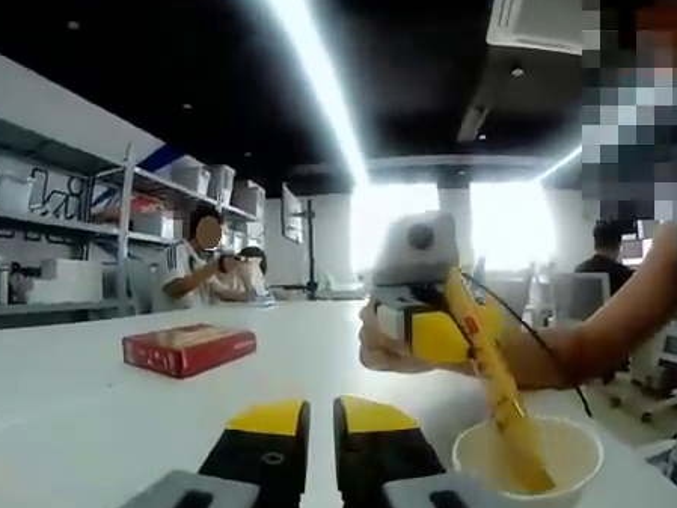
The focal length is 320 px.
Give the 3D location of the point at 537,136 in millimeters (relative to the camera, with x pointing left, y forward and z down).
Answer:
(-2754, 3570, -1620)

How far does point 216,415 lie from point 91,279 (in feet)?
7.373

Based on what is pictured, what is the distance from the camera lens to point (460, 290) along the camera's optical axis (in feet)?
0.612

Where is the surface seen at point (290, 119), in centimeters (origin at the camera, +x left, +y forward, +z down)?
(58.1, 359.5, -162.2)

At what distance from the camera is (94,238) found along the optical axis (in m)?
2.239

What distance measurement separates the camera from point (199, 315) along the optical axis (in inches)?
48.05

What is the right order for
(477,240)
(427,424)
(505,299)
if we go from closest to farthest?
(427,424) → (505,299) → (477,240)

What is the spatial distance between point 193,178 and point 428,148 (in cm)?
327.3

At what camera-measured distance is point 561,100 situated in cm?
262.7

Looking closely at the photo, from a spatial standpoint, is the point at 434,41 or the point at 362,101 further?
the point at 362,101

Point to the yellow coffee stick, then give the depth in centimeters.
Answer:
(499, 392), 13.2 centimeters

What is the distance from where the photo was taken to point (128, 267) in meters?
2.061

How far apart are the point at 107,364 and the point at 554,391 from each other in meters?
0.719

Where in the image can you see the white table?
(41, 415)

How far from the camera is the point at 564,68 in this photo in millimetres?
2090

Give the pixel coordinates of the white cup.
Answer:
(569, 463)

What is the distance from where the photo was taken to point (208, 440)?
25.5cm

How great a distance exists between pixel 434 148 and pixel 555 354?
4.558 meters

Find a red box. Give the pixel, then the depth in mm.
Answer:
(189,350), 461 mm

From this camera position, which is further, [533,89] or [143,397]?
[533,89]

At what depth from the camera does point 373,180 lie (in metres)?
5.198
